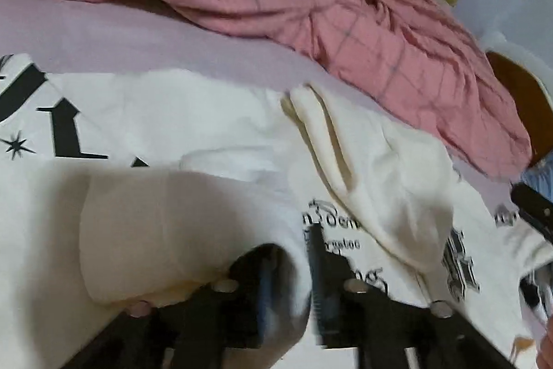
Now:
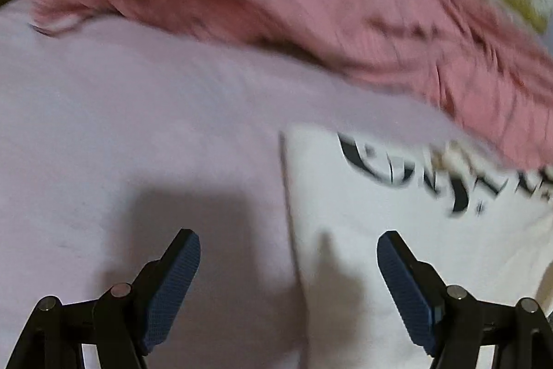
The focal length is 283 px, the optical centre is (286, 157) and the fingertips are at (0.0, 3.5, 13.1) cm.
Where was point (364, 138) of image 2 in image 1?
[195, 78]
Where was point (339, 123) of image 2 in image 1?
[173, 66]
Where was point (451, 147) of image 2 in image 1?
[305, 89]
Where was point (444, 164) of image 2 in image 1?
[294, 104]
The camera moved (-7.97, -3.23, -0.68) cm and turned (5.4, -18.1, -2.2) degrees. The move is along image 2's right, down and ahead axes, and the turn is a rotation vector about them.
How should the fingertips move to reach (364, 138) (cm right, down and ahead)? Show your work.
Same point in image 1: (195, 78)
Lens distortion: too large to triangulate
Depth by eye ≈ 25.1 cm
Right of the camera ≈ 7.1 cm
Down from the camera ≈ -1.7 cm
Offset = (right, down, depth) − fingertips = (7.1, -1.7, 25.1) − (0.0, 3.5, 13.1) = (7.1, -5.2, 12.0) cm
Between the fingers? no
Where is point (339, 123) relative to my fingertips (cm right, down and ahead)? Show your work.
Same point in image 1: (173, 66)
Lens distortion: too large to triangulate
Depth by eye ≈ 29.3 cm
Right of the camera = (x − centre x) × depth / focal length = (339 − 286) × 29.3 / 283 = 5.5 cm
Down from the camera = (y − centre y) × depth / focal length = (123 − 157) × 29.3 / 283 = -3.5 cm
Offset = (right, down, depth) − fingertips = (5.5, -3.5, 29.3) − (0.0, 3.5, 13.1) = (5.5, -7.0, 16.2) cm
Between the fingers? no
